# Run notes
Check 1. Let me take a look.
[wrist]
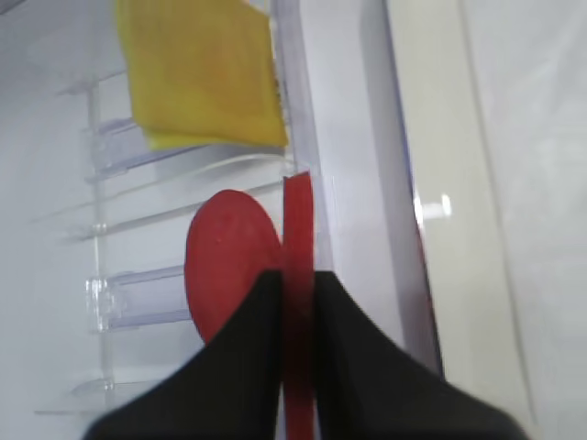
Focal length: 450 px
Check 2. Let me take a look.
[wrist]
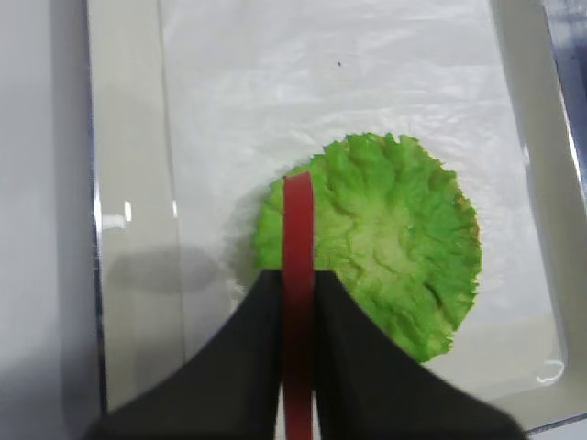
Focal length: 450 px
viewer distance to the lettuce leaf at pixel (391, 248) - 22 cm.
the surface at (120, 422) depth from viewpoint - 6 cm.
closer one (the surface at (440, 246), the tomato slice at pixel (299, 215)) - The tomato slice at pixel (299, 215).
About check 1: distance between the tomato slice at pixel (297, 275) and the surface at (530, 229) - 14 cm.
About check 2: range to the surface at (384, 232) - 22 cm.
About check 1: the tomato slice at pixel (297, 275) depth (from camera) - 10 cm.
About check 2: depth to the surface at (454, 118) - 26 cm.
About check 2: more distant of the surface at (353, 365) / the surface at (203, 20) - The surface at (203, 20).
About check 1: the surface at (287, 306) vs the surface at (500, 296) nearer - The surface at (287, 306).
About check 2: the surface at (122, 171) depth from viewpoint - 22 cm.
